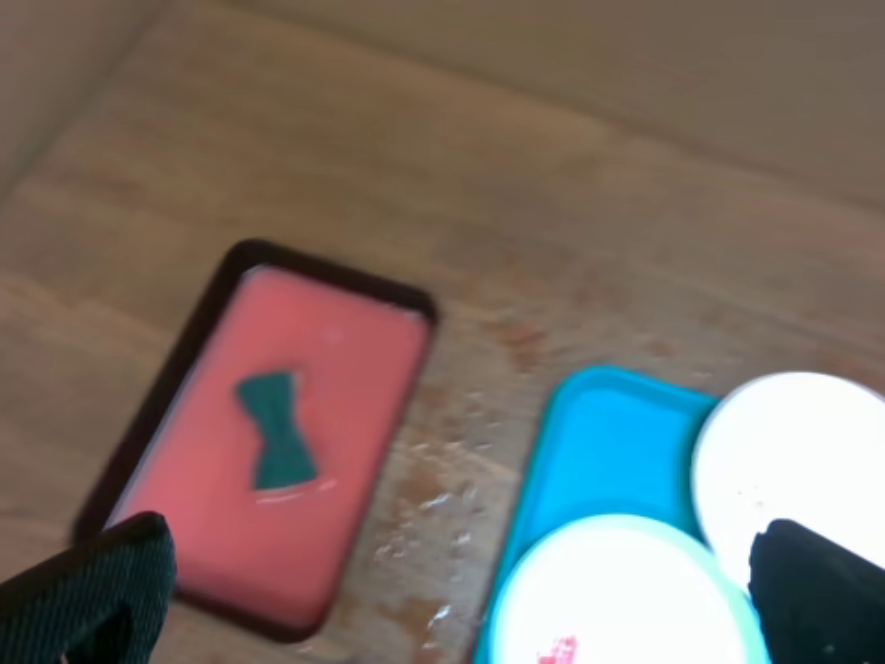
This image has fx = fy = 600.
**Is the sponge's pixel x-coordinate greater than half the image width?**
no

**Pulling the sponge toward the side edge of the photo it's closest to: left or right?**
left

